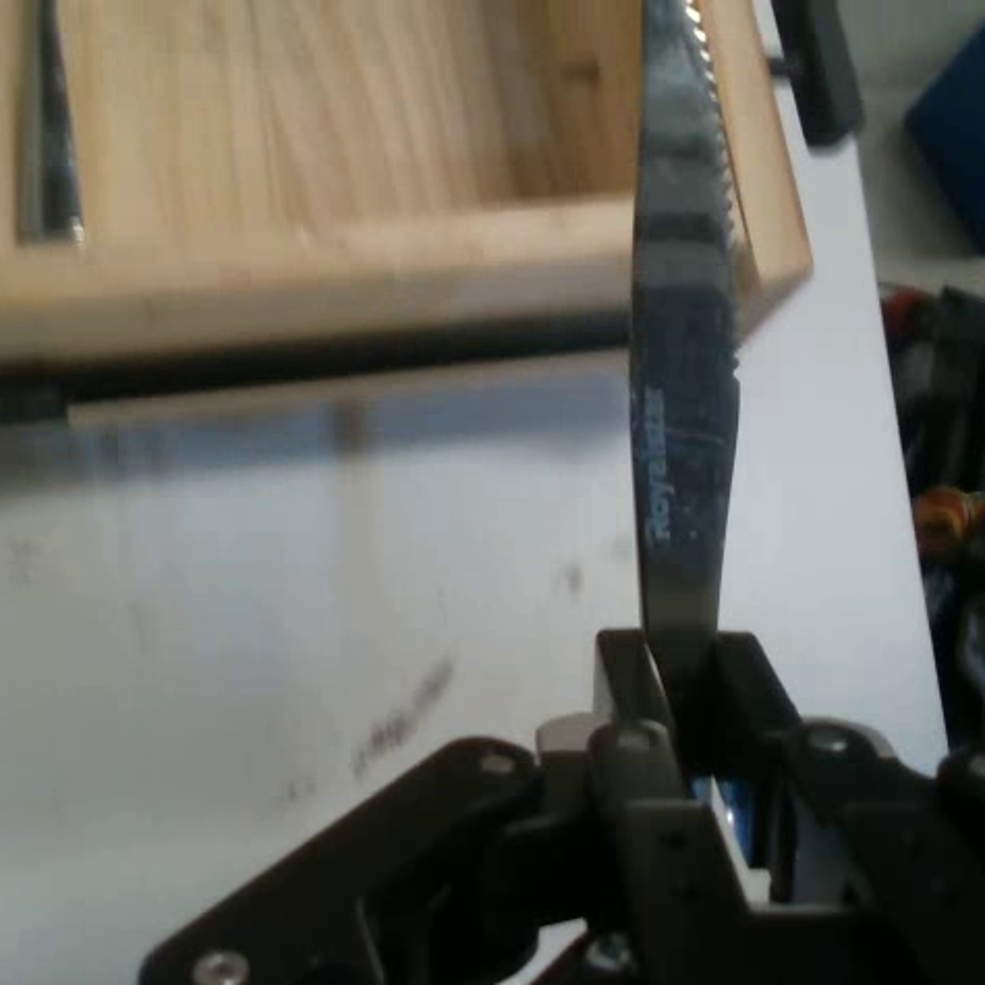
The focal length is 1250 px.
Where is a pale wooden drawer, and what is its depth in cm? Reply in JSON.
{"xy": [305, 272], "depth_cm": 31.5}
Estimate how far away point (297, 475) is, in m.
0.418
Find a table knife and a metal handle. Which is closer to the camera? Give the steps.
Table knife: at (683, 413), depth ≈ 17.8 cm
Metal handle: at (48, 125), depth ≈ 41.3 cm
Compare the depths: 17.8 < 41.3
Answer: table knife
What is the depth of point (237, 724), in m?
0.394
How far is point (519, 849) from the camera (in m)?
0.132
